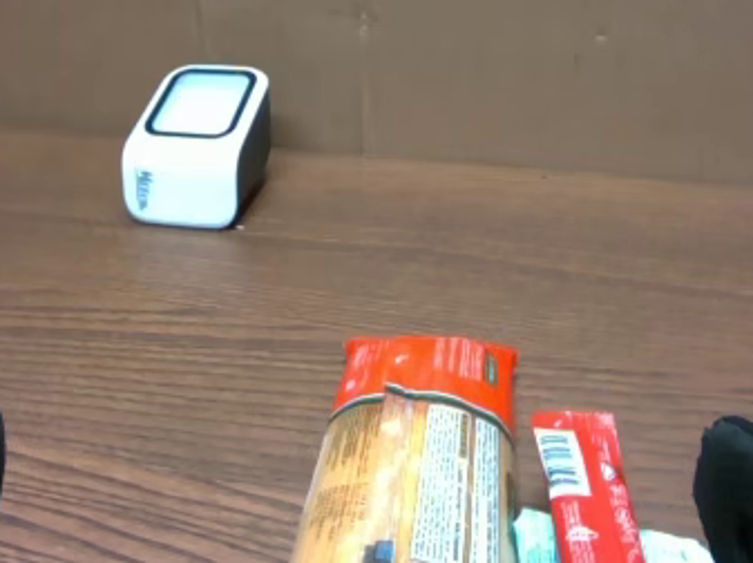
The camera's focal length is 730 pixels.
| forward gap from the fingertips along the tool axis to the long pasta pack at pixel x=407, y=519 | 0.114 m |
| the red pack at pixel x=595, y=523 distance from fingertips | 0.195 m |
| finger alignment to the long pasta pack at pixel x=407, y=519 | right by 0.019 m and down by 0.145 m |
